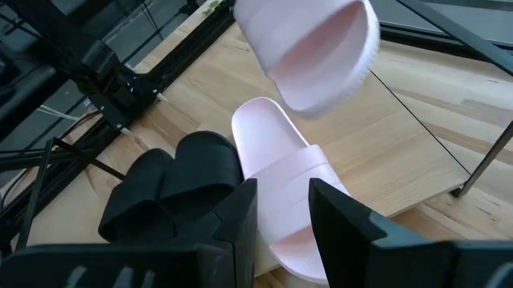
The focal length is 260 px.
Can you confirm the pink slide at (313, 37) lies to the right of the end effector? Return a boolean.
True
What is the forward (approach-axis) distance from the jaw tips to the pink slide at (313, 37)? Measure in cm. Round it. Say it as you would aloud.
Thirteen centimetres.
